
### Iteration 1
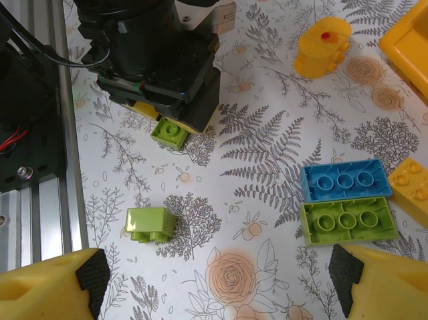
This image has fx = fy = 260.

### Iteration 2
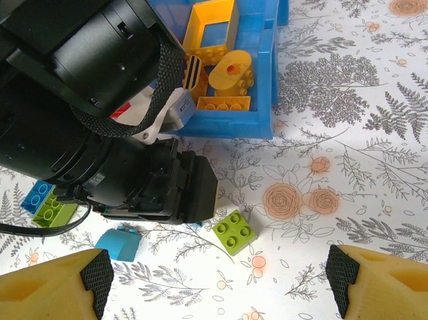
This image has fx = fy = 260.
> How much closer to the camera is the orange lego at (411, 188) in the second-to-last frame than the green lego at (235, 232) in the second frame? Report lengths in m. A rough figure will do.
0.05 m
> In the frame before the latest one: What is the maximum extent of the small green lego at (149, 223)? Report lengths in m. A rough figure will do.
0.04 m
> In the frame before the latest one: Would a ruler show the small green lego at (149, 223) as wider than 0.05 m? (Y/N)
N
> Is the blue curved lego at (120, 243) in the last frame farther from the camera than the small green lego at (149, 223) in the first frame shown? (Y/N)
Y
